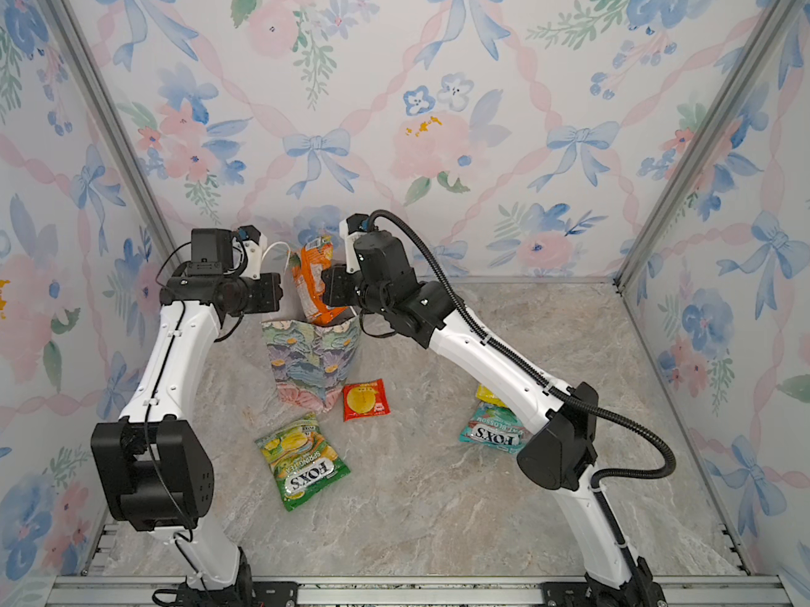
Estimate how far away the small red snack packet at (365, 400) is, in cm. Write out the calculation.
Actual size ≈ 10.1 cm
Endpoints: (342, 404), (388, 396)
Size in pixels = √((388 − 342)² + (404 − 396)²) = 47 px
Focal length ≈ 460 px
Distance = focal length × actual size ÷ size in pixels = 460 × 10.1 ÷ 47 = 98.9 cm
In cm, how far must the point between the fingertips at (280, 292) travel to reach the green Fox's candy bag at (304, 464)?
33.2
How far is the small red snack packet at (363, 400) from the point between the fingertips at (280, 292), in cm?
29.5
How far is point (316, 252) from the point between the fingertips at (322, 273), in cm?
3.9
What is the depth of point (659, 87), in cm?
89.0
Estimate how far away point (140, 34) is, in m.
0.817
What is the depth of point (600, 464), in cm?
91.7
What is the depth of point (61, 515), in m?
0.770
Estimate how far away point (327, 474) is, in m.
0.881
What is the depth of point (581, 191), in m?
1.064
